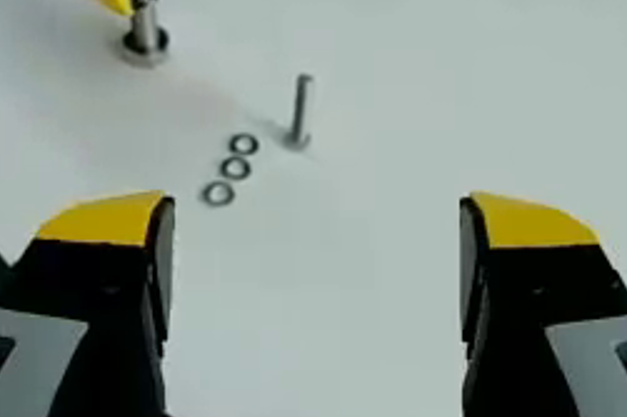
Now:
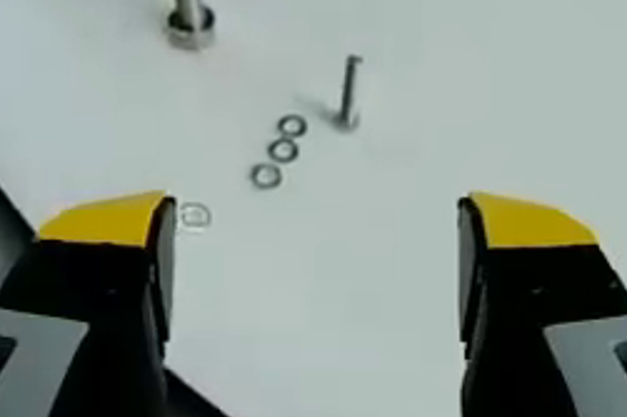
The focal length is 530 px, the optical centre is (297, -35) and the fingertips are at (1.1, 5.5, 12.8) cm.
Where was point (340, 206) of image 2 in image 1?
[295, 222]
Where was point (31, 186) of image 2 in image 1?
out of view
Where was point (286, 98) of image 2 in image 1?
[237, 117]
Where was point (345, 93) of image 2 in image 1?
[297, 112]
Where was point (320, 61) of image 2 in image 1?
[274, 79]
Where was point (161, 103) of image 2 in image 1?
[115, 122]
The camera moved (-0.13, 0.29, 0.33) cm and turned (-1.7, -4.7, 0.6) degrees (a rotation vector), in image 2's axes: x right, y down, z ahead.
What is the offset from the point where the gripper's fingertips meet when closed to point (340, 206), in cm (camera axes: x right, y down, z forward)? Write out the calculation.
In image 1: (295, 222)
Lens distortion: too large to triangulate
Depth by eye ≈ 28.1 cm
Right of the camera ≈ 2.5 cm
Down from the camera ≈ 13.8 cm
Offset = (right, down, depth) - fingertips = (2.5, 13.8, 28.1) - (1.1, 5.5, 12.8) = (1.4, 8.3, 15.3) cm
Between the fingers? no
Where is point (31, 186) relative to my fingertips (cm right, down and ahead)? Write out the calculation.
In image 1: out of view, so can't triangulate
Depth by eye ≈ 27.6 cm
Right of the camera ≈ -16.5 cm
Down from the camera ≈ 13.6 cm
Offset = (right, down, depth) - fingertips = (-16.5, 13.6, 27.6) - (1.1, 5.5, 12.8) = (-17.6, 8.1, 14.8) cm
Between the fingers? no
